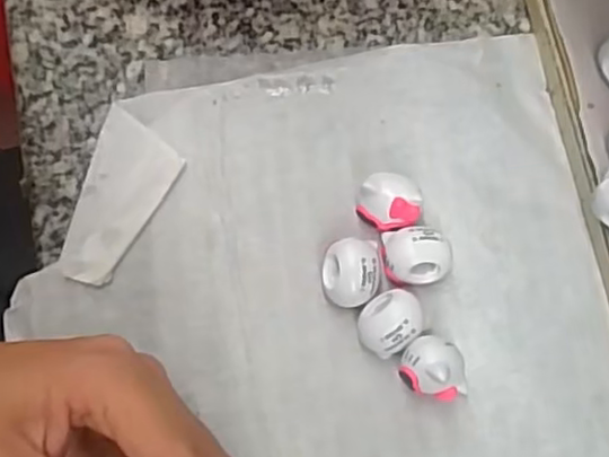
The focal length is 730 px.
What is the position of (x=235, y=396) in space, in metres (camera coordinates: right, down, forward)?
(-0.026, 0.063, 0.275)

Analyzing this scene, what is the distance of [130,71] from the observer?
315mm

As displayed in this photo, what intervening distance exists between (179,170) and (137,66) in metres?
0.06

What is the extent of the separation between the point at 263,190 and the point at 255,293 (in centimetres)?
4.2

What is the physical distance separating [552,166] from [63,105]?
204 millimetres

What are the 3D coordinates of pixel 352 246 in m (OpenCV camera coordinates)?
(0.018, 0.007, 0.273)

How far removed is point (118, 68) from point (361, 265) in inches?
5.36

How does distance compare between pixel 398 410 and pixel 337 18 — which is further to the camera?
pixel 337 18

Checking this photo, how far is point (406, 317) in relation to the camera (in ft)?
0.86

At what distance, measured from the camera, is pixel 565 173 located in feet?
0.97

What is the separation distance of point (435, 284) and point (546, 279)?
4.4 cm

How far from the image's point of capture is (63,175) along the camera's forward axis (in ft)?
0.99

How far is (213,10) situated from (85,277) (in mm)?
126

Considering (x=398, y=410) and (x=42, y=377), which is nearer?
(x=42, y=377)

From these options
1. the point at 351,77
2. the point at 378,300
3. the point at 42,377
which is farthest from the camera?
the point at 351,77

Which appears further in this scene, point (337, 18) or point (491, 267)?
point (337, 18)

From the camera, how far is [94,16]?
1.058ft

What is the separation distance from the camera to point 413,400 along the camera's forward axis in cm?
27.4

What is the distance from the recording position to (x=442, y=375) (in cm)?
25.1

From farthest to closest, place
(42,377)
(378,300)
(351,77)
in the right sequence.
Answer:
1. (351,77)
2. (378,300)
3. (42,377)

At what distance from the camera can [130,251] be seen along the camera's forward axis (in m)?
0.29

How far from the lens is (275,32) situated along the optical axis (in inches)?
12.56

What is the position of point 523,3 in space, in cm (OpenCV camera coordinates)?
(9.7, -9.9, 31.9)
